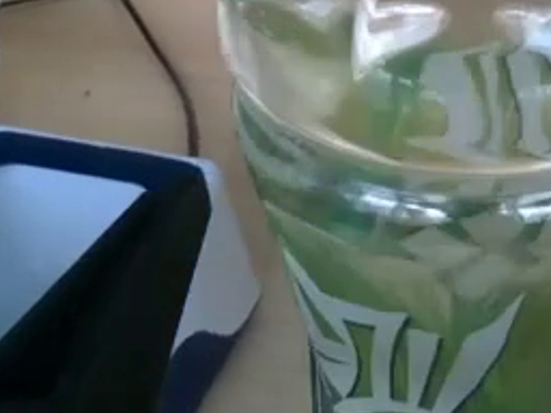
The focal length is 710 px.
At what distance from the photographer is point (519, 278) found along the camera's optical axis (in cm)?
8.2

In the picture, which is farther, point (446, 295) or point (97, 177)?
point (97, 177)

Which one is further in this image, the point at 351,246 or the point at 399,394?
the point at 399,394

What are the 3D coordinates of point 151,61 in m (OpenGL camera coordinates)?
(-0.069, 0.084, -0.439)

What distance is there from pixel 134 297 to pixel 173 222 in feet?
0.06

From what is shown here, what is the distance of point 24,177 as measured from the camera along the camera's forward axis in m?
0.25

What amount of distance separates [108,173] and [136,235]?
14.0 cm

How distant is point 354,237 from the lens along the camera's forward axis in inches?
3.39

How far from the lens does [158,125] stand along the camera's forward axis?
1.267 feet

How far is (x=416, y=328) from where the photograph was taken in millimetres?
94

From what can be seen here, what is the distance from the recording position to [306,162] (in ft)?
0.28

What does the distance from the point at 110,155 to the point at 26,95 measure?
20.7cm

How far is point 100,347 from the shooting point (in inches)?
3.52

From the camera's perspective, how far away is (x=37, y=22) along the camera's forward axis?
0.50 metres

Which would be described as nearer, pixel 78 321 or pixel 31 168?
pixel 78 321

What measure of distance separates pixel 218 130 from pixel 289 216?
0.29 meters

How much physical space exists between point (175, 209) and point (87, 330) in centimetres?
2.9

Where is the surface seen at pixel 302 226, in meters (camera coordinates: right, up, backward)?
(0.004, -0.003, -0.091)

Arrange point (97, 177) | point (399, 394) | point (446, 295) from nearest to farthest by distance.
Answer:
point (446, 295) → point (399, 394) → point (97, 177)

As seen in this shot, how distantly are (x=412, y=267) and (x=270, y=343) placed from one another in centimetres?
18.6

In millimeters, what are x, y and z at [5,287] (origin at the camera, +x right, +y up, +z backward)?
(-75, -23, -222)

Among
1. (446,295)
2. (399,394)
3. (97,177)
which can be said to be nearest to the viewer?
(446,295)

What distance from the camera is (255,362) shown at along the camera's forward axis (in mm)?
260
